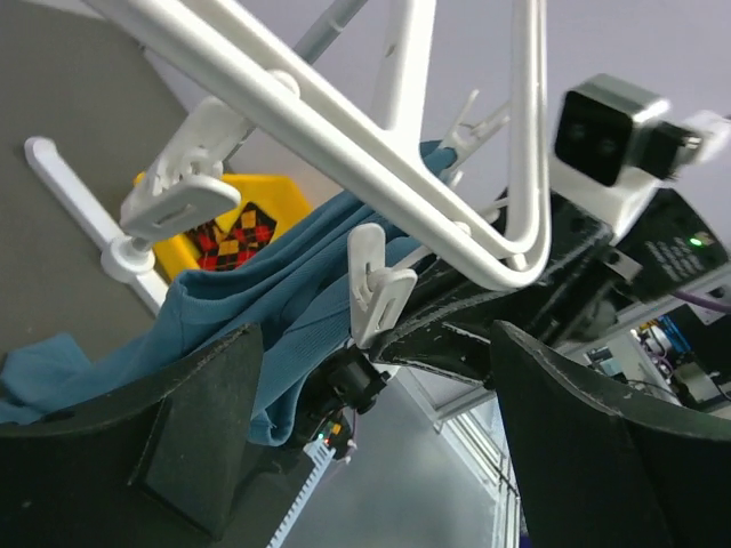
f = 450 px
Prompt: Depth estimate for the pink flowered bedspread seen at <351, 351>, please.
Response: no pink flowered bedspread in this image

